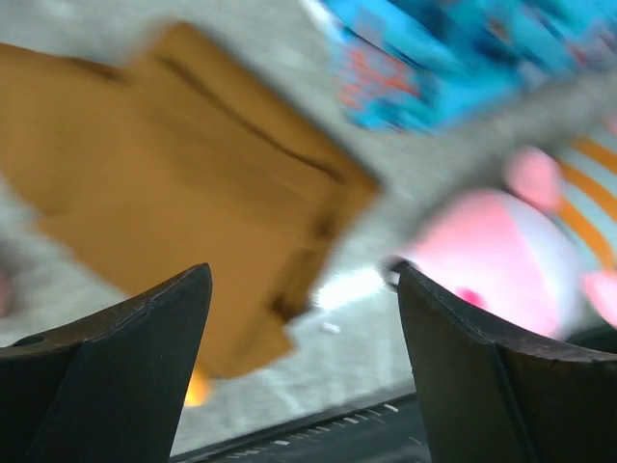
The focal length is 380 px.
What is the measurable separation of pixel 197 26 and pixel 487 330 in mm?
337

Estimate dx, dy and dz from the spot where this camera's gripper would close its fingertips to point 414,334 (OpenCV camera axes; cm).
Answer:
(3.8, 1.6, -2.5)

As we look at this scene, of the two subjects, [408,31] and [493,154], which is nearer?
[408,31]

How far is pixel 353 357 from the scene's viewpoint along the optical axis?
34.5 centimetres

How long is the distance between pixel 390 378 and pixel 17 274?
427mm

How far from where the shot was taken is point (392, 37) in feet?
0.585

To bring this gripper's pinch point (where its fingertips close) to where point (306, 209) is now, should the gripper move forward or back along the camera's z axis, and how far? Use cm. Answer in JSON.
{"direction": "forward", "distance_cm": 12.0}

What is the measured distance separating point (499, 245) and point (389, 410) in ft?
0.668

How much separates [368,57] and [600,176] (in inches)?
5.78

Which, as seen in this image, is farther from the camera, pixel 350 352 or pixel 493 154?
pixel 350 352

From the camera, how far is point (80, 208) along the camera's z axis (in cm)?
30.7

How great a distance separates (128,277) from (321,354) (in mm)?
184

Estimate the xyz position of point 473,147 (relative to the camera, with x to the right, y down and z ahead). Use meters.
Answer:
(0.120, -0.062, 0.286)

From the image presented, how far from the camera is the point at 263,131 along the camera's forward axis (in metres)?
0.291

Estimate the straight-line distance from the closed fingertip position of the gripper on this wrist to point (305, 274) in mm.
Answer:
162

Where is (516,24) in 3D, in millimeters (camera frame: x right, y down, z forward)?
(103, -106, 193)

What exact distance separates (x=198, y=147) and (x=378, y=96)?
14.4 centimetres

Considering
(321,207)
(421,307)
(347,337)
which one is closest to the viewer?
(421,307)

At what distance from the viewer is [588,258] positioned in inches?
8.69

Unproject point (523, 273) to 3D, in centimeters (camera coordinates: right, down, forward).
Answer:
(11.7, 2.5, 21.2)

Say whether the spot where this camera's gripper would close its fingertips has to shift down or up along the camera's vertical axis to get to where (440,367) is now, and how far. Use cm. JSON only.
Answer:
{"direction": "down", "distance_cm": 1.7}

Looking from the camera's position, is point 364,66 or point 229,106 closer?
point 364,66

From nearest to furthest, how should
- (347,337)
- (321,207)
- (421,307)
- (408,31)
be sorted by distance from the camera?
(421,307), (408,31), (321,207), (347,337)

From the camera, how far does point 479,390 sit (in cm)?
7.4

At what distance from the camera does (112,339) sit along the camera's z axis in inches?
3.14

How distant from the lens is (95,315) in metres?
0.094

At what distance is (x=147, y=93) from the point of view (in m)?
0.279
